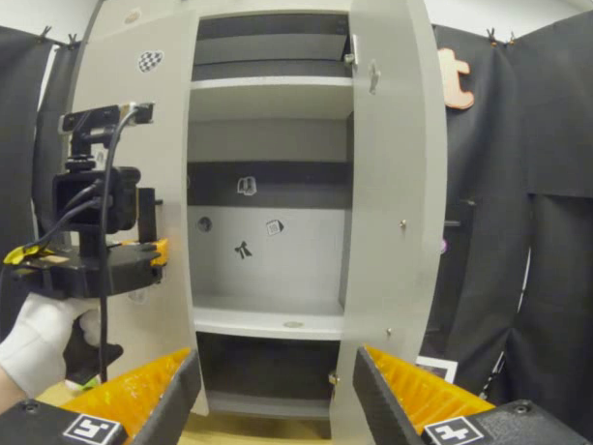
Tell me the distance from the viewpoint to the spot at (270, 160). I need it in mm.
659 mm.

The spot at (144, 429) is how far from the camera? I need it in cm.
7.0 cm.

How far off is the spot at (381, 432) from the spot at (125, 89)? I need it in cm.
48.4 cm.

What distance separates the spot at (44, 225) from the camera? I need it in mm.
835 mm.

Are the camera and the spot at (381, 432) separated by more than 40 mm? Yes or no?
Yes.

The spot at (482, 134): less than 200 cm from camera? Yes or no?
Yes.

